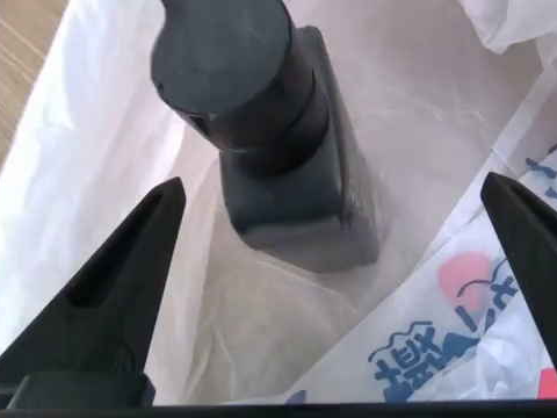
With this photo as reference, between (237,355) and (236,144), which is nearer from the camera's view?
(236,144)

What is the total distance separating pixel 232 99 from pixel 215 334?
5.95 inches

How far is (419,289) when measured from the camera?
171 mm

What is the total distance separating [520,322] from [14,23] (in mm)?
416

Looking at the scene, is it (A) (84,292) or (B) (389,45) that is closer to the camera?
(A) (84,292)

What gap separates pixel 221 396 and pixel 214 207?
0.303ft

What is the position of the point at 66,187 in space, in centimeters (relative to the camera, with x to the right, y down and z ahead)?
(-7.0, -0.7, 13.0)

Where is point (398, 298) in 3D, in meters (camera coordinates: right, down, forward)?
(0.056, 0.042, 0.173)

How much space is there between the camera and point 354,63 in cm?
20.0

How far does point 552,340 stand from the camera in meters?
0.09

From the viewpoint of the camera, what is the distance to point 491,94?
0.18m

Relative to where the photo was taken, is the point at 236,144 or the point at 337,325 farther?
the point at 337,325

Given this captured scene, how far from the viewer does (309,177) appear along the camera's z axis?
96mm

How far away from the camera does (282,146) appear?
0.08m

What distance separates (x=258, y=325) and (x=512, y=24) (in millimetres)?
191

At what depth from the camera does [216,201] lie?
0.666ft

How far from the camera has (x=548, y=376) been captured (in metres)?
0.12
